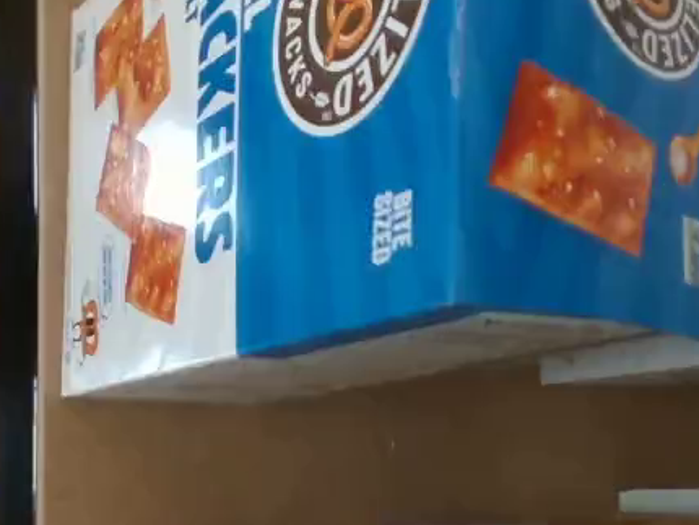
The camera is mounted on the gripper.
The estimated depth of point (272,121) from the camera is 22.5 cm.
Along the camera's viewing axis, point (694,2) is 20.7 cm out.
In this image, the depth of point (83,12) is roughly 35.4 cm.
